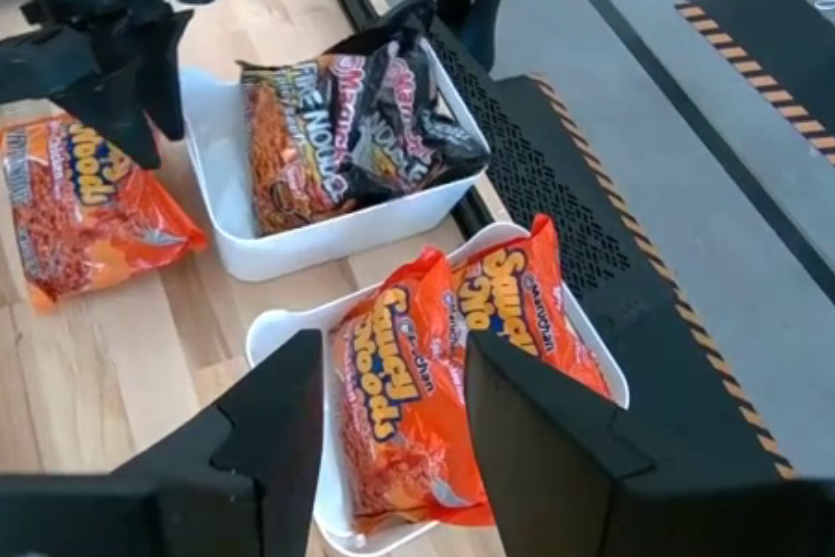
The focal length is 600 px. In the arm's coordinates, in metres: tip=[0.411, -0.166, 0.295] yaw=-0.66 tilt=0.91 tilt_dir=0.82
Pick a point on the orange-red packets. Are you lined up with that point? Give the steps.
Orange-red packets: at (399, 403)
Going straight down, the gripper lands at: (298, 535)
Gap right in the image ~ 0.048 m
Gap up in the image ~ 0.057 m
Image right, in the arm's axes = (cos(yaw), sin(yaw)) = (cos(-0.66), sin(-0.66)) = (0.790, -0.613)
Image up, in the arm's axes = (-sin(yaw), cos(yaw)) = (0.613, 0.790)
Move = gap right * image right + gap up * image up = 0.048 * (0.790, -0.613) + 0.057 * (0.613, 0.790) = (0.073, 0.016) m
Goal = tip + move = (0.411, -0.166) + (0.073, 0.016) = (0.484, -0.150) m
Length of the move = sqrt(0.073**2 + 0.016**2) = 0.075 m
Lined up (within 0.02 m)? 0.075 >= 0.02, so no
